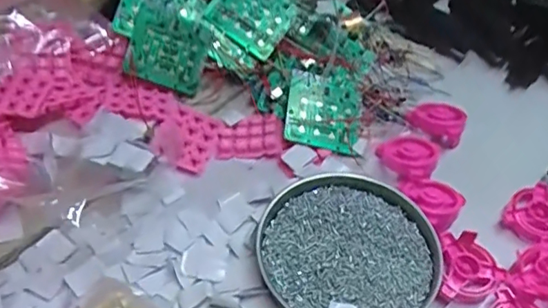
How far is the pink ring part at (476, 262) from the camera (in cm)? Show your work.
Endpoints: (471, 231), (471, 303)
Real size ≈ 5.5 cm
Apparent size = 303 − 231 = 72 px
Focal length ≈ 540 px
Distance = focal length × real size / apparent size = 540 × 5.5 / 72 = 41.2 cm
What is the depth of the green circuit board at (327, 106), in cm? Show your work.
Endpoints: (338, 67), (338, 153)
Real size ≈ 8.0 cm
Apparent size = 153 − 67 = 86 px
Distance = focal length × real size / apparent size = 540 × 8.0 / 86 = 50.2 cm
